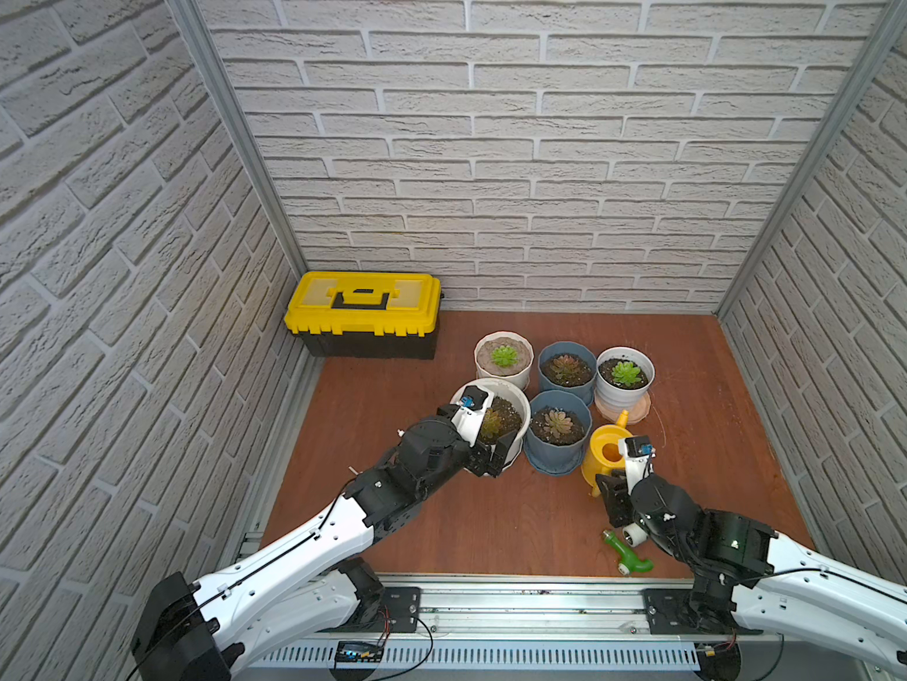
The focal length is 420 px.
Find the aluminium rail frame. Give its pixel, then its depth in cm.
(576, 627), 74.8 cm
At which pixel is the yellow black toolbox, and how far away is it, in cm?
(395, 316), 102.2 cm
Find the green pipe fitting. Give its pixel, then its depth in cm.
(629, 563), 79.4 cm
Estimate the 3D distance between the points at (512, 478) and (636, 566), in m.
0.290
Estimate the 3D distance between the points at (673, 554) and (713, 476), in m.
0.406
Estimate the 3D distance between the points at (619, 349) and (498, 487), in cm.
42.2
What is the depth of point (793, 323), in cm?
96.8
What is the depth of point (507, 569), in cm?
80.6
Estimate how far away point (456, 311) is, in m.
1.253
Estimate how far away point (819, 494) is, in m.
0.892
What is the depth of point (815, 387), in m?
0.898
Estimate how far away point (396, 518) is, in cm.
54.0
